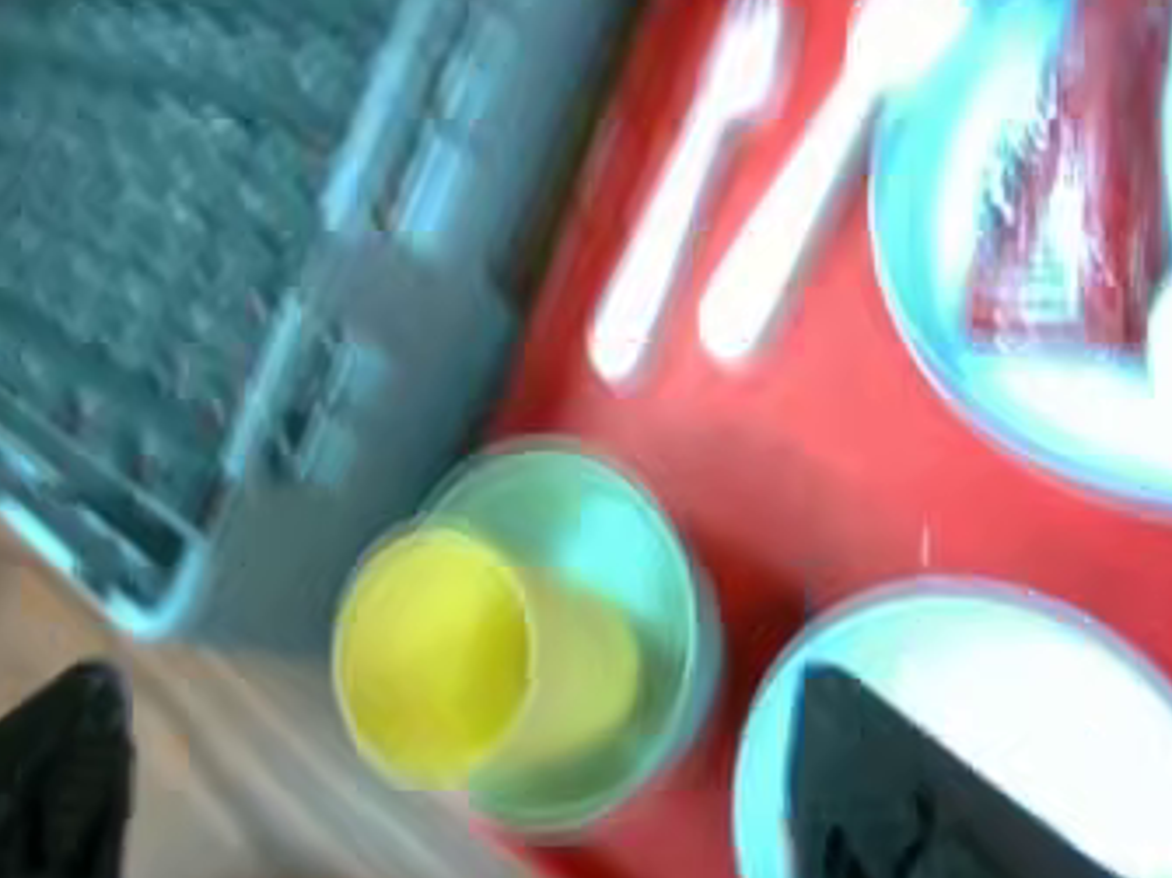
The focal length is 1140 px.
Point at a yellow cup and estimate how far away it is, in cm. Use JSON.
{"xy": [488, 655], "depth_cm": 36.1}
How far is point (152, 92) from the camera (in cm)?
63.8
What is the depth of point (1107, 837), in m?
0.28
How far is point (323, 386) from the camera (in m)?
0.41
